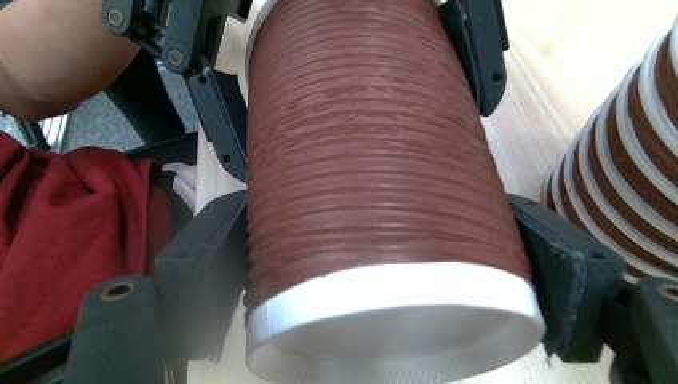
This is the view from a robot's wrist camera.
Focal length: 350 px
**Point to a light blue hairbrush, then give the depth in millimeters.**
light blue hairbrush not found

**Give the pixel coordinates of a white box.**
not in this picture

**Using depth, how far is the surface at (414, 120) from the cup at pixel (360, 160)? (in millimeters)**
15 mm

